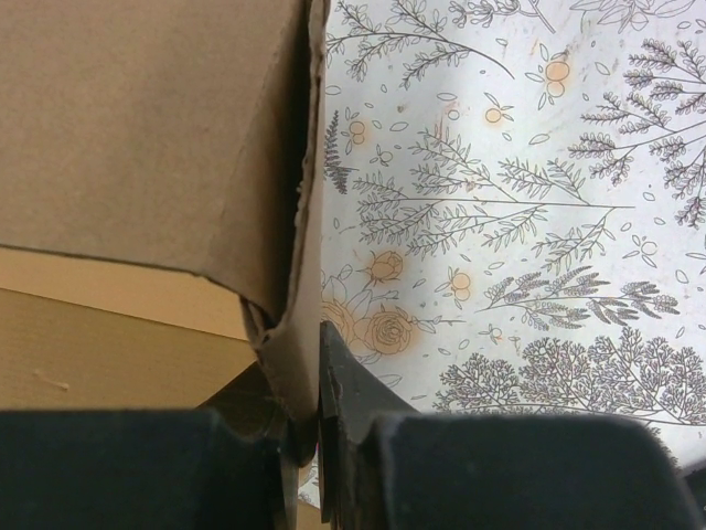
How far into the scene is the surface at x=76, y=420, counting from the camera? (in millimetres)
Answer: 32
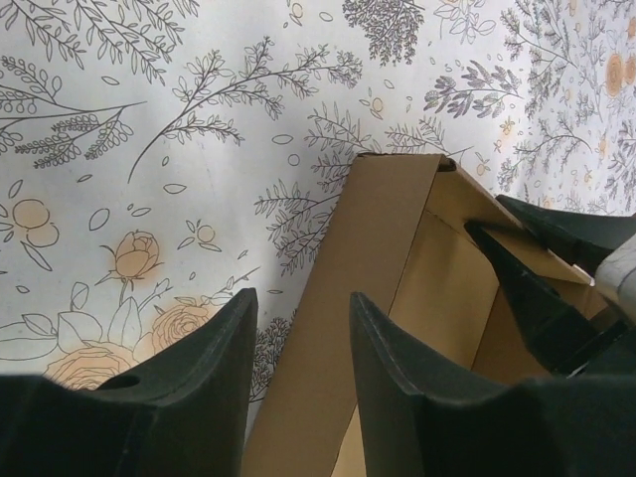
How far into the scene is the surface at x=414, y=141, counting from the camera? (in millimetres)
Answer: 254
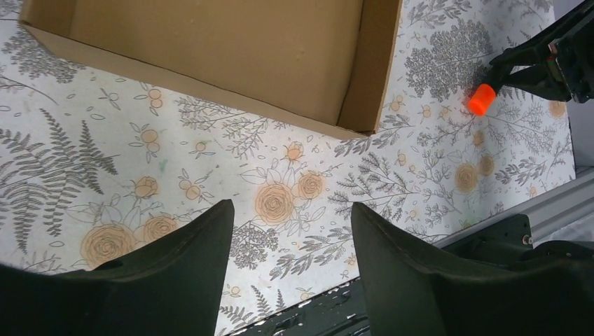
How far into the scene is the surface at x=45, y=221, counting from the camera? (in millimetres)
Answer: 233
